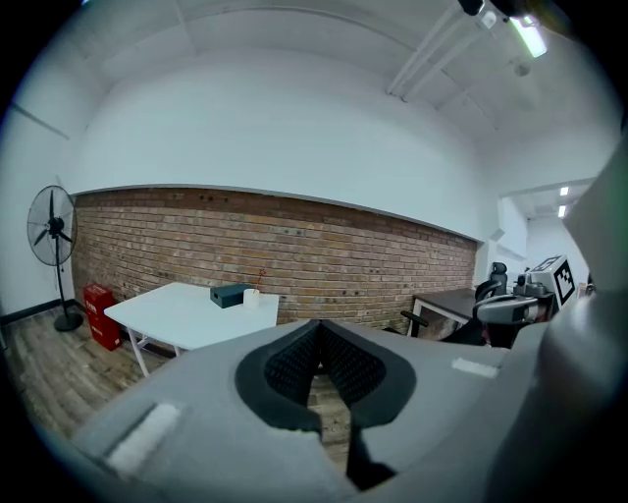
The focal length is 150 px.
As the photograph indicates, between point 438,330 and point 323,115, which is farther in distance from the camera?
point 438,330

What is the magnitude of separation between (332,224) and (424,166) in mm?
1048

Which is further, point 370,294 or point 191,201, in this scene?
point 370,294

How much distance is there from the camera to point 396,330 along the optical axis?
4.034 feet

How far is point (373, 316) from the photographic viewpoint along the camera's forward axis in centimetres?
115.9

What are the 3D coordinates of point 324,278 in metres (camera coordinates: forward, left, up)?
(1.056, -0.068, -0.206)

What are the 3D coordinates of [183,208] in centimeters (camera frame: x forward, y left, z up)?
(83.4, 93.3, 29.5)

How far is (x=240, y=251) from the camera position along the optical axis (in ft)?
3.065

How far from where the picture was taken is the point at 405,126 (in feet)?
3.323

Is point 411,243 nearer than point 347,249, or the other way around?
point 347,249

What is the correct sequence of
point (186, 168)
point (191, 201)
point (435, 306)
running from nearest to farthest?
point (186, 168), point (191, 201), point (435, 306)

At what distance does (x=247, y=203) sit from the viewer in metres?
0.931

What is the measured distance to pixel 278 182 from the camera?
2.733 ft

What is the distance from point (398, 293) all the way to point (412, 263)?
11.87 inches

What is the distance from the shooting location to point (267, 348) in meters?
0.063

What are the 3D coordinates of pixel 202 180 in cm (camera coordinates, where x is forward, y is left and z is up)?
(73.6, 69.1, 43.1)

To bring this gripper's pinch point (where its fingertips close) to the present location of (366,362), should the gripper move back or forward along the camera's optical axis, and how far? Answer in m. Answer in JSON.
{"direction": "back", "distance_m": 0.050}

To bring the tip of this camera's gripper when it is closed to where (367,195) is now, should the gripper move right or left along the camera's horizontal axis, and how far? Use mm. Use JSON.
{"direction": "right", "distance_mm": 354}

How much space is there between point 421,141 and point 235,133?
1.603 metres

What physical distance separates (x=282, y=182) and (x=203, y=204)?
58.4 cm

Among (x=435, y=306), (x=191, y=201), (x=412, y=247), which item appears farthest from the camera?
(x=412, y=247)

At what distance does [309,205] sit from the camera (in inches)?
39.94

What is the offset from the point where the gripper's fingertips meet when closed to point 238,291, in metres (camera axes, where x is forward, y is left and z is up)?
(0.664, 0.440, -0.182)

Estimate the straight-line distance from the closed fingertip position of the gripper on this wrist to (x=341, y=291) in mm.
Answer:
1030

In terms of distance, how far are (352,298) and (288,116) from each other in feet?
4.667

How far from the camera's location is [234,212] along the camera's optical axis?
0.915 meters

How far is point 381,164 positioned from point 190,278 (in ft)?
5.314
